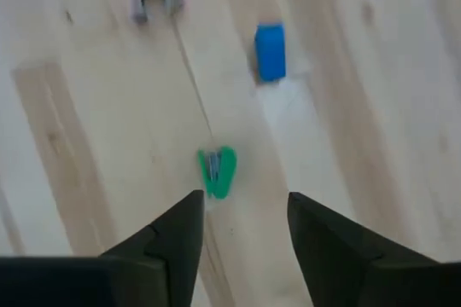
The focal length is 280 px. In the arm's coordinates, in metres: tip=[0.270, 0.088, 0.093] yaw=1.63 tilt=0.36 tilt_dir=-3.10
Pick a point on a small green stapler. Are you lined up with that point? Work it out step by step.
Small green stapler: at (218, 173)
Spot straight below the gripper: (235, 179)
Error right in the image: about -0.013 m
Error up in the image: about 0.005 m
Image right, in the arm's axes = (cos(yaw), sin(yaw)) = (cos(1.63), sin(1.63)) = (-0.059, 0.998)
Image up, in the arm's axes = (-sin(yaw), cos(yaw)) = (-0.998, -0.059)
Move = error right * image right + error up * image up = -0.013 * (-0.059, 0.998) + 0.005 * (-0.998, -0.059) = (-0.004, -0.013) m
Target = tip + move = (0.270, 0.088) + (-0.004, -0.013) = (0.266, 0.075) m
Length of the move = sqrt((-0.004)^2 + (-0.013)^2) = 0.014 m
Lined up (within 0.02 m)? 0.014 < 0.02, so yes
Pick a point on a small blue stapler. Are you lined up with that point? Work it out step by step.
Small blue stapler: at (270, 51)
Spot straight below the gripper: (235, 179)
Error right in the image: about 0.024 m
Error up in the image: about 0.091 m
Image right, in the arm's axes = (cos(yaw), sin(yaw)) = (cos(1.63), sin(1.63)) = (-0.059, 0.998)
Image up, in the arm's axes = (-sin(yaw), cos(yaw)) = (-0.998, -0.059)
Move = error right * image right + error up * image up = 0.024 * (-0.059, 0.998) + 0.091 * (-0.998, -0.059) = (-0.092, 0.019) m
Target = tip + move = (0.270, 0.088) + (-0.092, 0.019) = (0.178, 0.107) m
Length of the move = sqrt((-0.092)^2 + 0.019^2) = 0.094 m
Lined up (within 0.02 m)? 0.094 >= 0.02, so no
